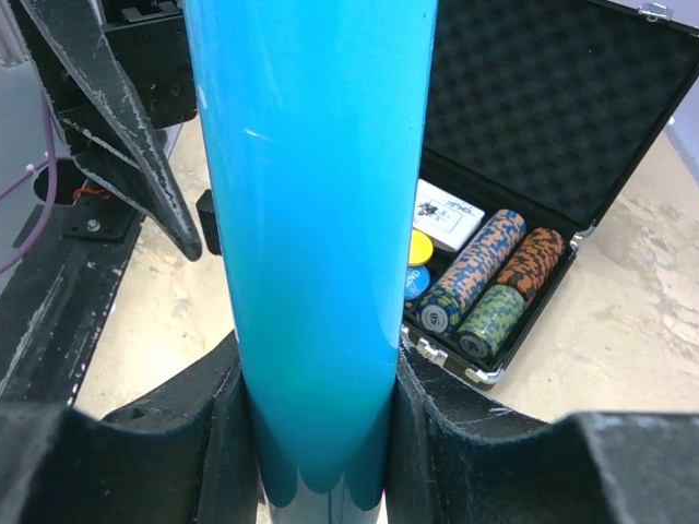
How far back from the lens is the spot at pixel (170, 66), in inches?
Close to 7.8in.
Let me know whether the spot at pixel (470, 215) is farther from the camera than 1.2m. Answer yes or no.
No
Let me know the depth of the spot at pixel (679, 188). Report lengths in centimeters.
That's 64.3cm.
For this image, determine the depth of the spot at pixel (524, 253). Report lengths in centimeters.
It's about 49.0cm away.
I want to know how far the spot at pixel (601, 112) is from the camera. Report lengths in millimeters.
The camera is 480mm from the spot at pixel (601, 112).
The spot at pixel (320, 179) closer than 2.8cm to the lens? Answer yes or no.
No
